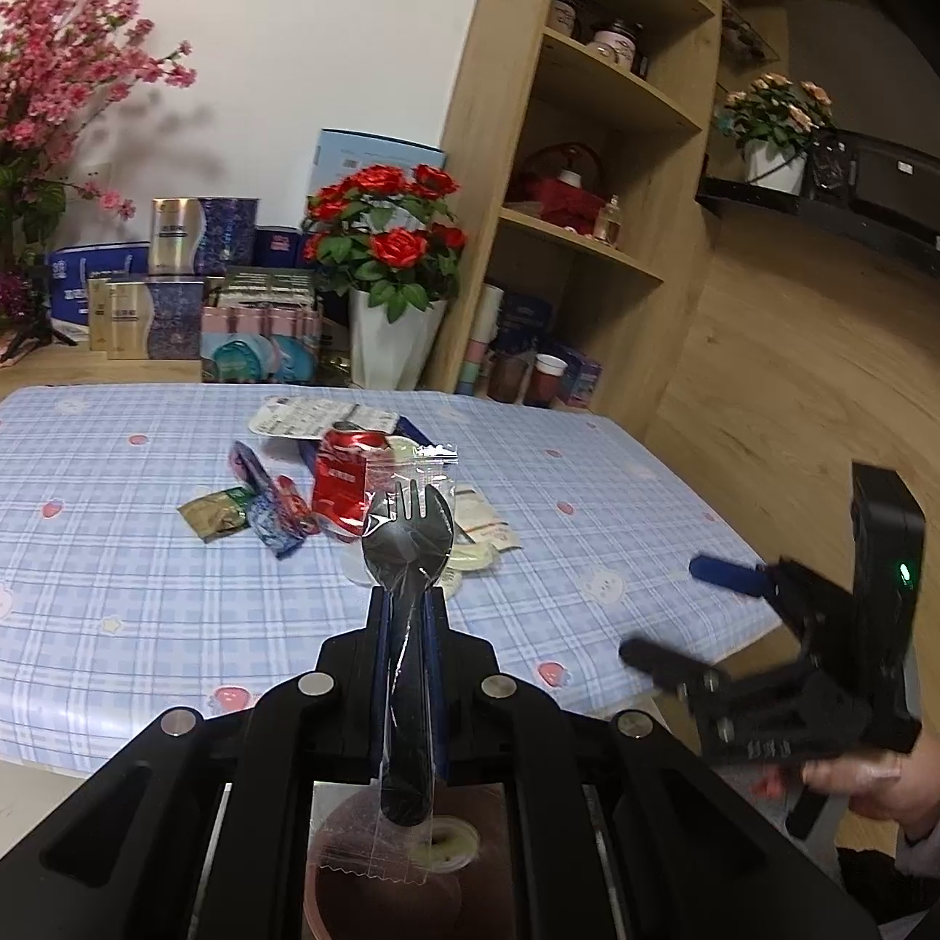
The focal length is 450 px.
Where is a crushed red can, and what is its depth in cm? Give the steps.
Position in the image: (344, 457)
Edges: (327, 524), (362, 430)
Apparent span = sqrt((362 - 327)**2 + (524 - 430)**2) = 100 px
Actual span ~ 9.1 cm
Distance from the camera = focal length * actual span / apparent span = 450 * 9.1 / 100 = 41.0 cm
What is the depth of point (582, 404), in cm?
99.8
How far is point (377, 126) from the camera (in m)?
0.772
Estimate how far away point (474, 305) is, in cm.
71.1
